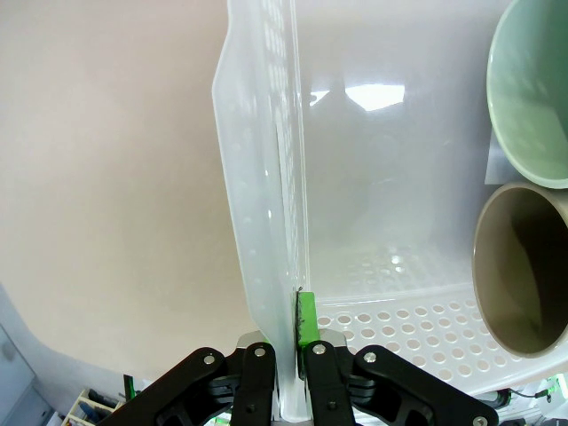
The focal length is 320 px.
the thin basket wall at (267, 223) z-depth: 8.6 centimetres
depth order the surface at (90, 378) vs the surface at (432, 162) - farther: the surface at (90, 378)
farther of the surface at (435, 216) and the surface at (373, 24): the surface at (435, 216)
